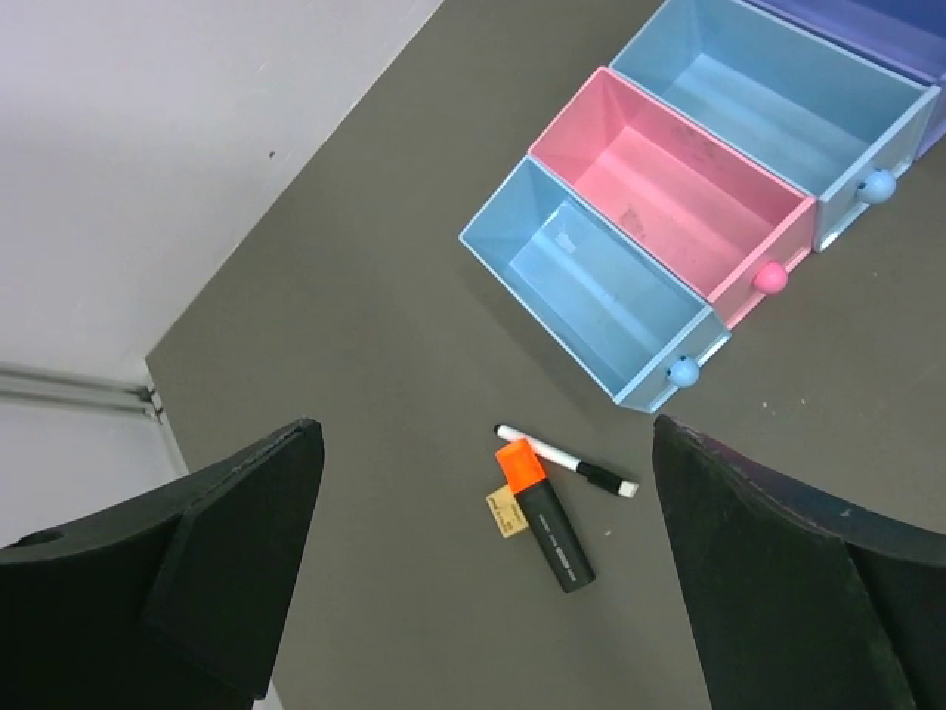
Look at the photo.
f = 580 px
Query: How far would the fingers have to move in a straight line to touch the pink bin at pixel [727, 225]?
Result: 30.8 cm
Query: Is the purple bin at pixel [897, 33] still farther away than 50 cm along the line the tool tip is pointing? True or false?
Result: false
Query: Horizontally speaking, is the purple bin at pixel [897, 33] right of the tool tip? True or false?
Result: true
